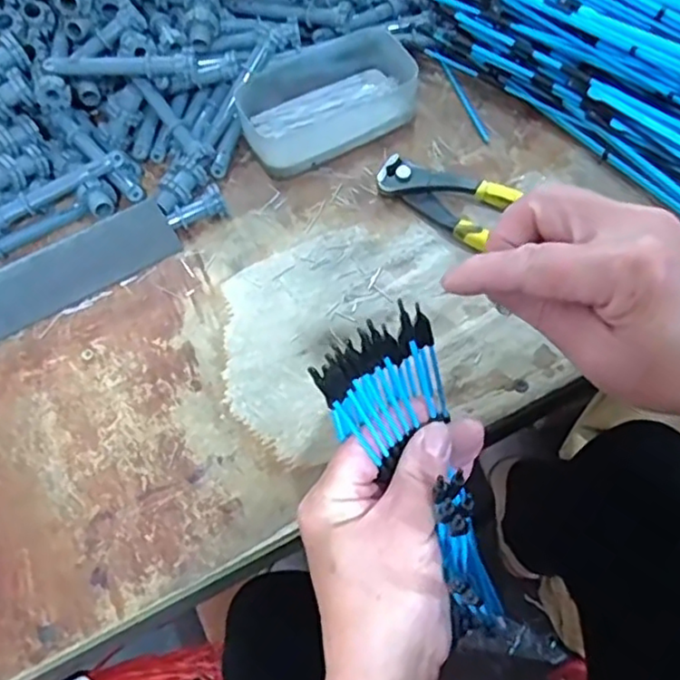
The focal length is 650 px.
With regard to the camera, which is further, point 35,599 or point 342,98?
point 342,98

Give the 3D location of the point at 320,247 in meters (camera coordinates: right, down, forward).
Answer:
(-0.012, -0.059, 0.417)

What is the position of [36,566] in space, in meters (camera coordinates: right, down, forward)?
(-0.154, 0.115, 0.332)

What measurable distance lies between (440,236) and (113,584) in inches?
10.74

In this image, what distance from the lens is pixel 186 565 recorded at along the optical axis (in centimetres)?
32.9

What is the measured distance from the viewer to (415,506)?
278mm

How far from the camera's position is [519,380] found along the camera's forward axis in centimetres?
36.6

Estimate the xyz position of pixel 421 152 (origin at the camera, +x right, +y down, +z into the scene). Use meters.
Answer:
(0.056, -0.128, 0.447)

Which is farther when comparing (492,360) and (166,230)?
(166,230)

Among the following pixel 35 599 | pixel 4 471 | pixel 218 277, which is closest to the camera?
pixel 35 599

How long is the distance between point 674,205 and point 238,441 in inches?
11.92

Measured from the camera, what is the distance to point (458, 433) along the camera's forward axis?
1.022ft

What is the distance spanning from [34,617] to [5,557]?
0.118ft

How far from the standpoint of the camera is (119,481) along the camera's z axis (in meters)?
0.351

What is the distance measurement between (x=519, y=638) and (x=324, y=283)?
84.8 centimetres

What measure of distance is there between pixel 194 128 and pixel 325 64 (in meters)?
0.104

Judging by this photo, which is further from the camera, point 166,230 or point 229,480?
point 166,230

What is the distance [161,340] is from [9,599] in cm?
15.5

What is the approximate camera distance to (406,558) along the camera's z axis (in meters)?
0.264

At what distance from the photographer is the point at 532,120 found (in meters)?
0.453

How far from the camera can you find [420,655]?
26.3 cm

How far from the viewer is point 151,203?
0.411m

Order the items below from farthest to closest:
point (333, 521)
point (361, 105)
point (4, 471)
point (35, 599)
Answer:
point (361, 105), point (4, 471), point (35, 599), point (333, 521)
